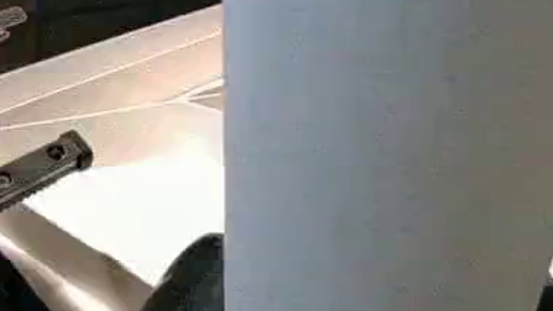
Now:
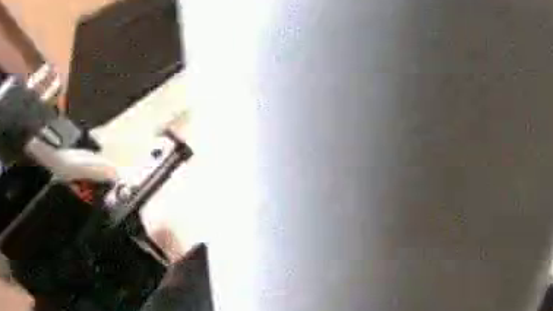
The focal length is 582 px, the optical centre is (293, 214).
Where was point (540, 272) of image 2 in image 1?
on the gripper
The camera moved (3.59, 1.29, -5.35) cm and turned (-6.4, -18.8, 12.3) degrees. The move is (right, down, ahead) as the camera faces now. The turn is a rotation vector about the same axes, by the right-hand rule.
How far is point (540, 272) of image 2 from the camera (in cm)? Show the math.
In image 1: it moves with the camera, so can't triangulate
Depth ~ 5.9 cm
